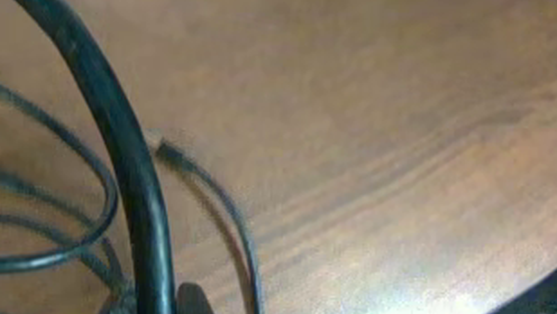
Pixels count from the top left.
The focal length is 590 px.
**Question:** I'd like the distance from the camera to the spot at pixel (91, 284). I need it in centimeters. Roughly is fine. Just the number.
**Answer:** 33

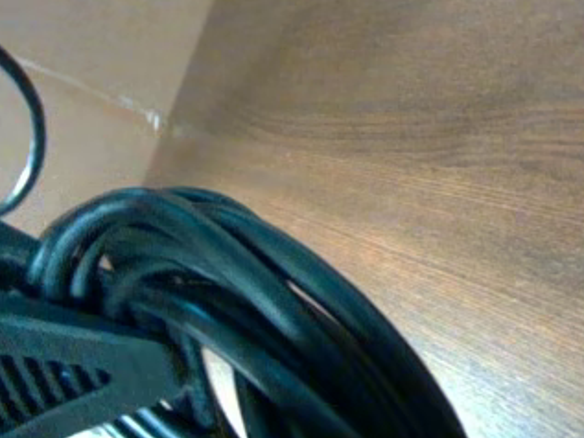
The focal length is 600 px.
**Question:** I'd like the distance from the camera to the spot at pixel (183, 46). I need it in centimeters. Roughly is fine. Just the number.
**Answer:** 94

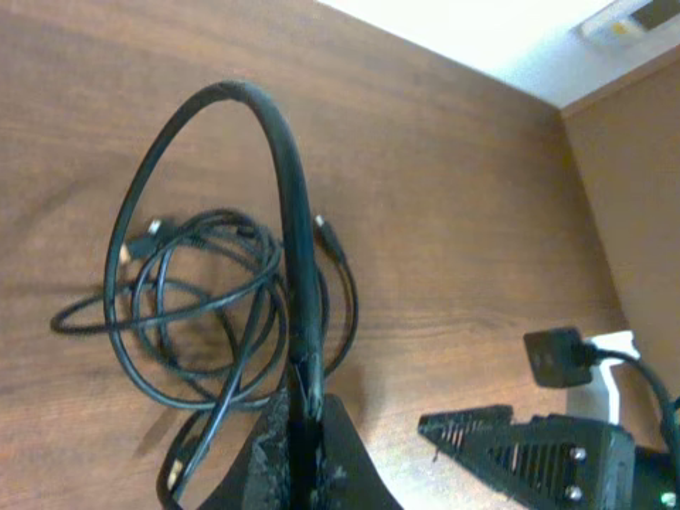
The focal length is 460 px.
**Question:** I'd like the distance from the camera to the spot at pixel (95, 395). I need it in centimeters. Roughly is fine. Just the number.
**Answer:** 29

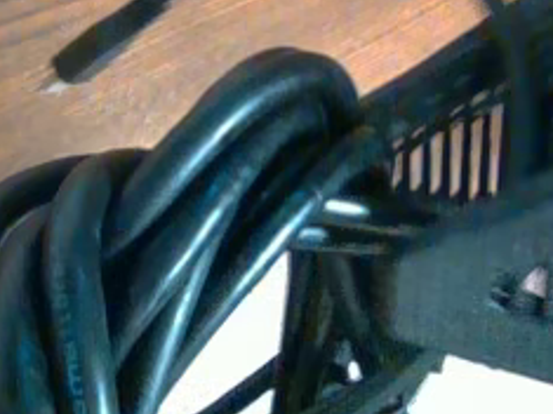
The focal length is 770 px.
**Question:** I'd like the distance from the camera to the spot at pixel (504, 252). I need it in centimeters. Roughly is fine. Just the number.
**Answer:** 12

